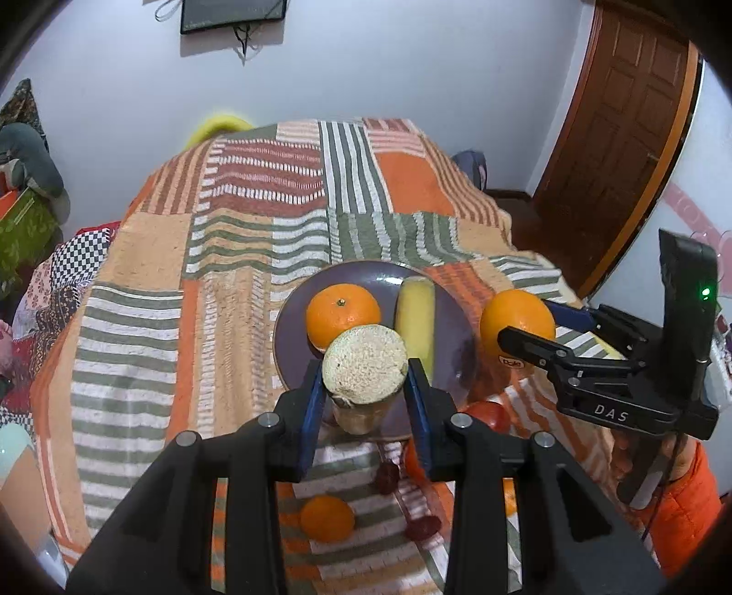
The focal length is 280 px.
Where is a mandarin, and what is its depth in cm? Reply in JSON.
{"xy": [343, 316], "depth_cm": 22.6}
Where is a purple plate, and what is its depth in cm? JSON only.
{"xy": [293, 321], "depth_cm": 26.0}
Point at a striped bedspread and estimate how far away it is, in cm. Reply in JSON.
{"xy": [151, 284], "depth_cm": 25.6}
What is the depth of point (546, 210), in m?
1.782
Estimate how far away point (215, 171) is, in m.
0.352
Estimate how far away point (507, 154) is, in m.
1.583
